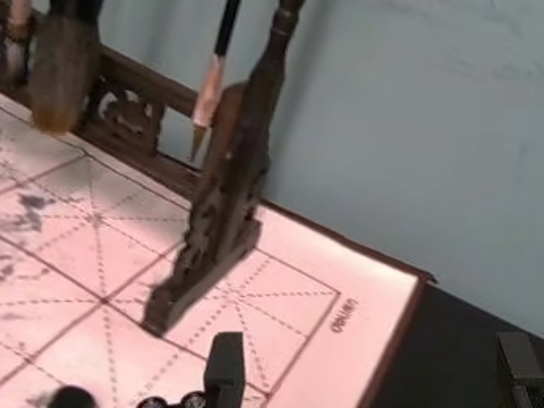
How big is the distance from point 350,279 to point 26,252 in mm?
188

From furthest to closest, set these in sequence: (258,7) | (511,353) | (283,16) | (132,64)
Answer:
(258,7) > (132,64) > (283,16) > (511,353)

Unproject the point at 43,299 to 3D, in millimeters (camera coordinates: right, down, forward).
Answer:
(-111, 46, 324)

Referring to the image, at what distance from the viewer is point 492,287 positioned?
16.15 inches

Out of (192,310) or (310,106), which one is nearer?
(192,310)

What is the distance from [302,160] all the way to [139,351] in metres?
0.178

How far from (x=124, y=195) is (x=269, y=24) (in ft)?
0.479

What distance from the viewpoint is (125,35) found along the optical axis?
1.486 feet

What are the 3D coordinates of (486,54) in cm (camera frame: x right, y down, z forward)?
(12.8, -9.0, 35.7)

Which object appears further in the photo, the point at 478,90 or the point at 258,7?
the point at 258,7

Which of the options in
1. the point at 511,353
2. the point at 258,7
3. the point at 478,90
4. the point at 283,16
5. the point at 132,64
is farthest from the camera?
the point at 258,7

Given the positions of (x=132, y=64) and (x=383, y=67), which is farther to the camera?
(x=383, y=67)

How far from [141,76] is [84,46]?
31 millimetres

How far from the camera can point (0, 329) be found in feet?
0.994

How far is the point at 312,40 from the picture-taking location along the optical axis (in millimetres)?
397

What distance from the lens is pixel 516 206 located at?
15.09 inches

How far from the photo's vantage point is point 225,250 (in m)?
0.346

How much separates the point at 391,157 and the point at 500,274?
107mm

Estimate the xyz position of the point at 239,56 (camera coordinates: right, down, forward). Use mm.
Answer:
(-22, -102, 426)

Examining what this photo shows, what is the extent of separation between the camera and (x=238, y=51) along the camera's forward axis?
16.72 inches

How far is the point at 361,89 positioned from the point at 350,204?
82 millimetres

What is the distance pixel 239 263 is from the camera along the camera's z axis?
38.5cm

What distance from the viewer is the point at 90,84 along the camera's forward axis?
13.26 inches
